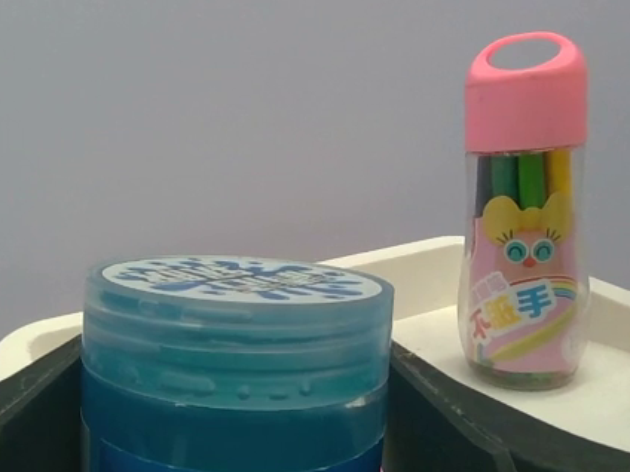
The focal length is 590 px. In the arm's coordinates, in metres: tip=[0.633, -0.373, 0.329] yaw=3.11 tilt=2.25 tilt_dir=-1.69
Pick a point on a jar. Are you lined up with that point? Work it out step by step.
Jar: pixel (526, 211)
Going straight down, the gripper lands at: (234, 345)
Gap right in the picture ≈ 0.110 m
Gap up in the picture ≈ 0.073 m
Picture right, in the arm's axes = (cos(yaw), sin(yaw)) = (cos(3.11), sin(3.11)) = (-1.000, 0.032)
Picture up, in the arm's axes = (-sin(yaw), cos(yaw)) = (-0.032, -1.000)
Move = gap right · picture right + gap up · picture up = 0.110 · (-1.000, 0.032) + 0.073 · (-0.032, -1.000) = (-0.112, -0.069) m
Goal = tip + move = (0.633, -0.373) + (-0.112, -0.069) = (0.521, -0.442) m
Length of the move = √((-0.112)² + (-0.069)²) = 0.132 m
Lined up (within 0.02 m)? 0.132 ≥ 0.02, so no
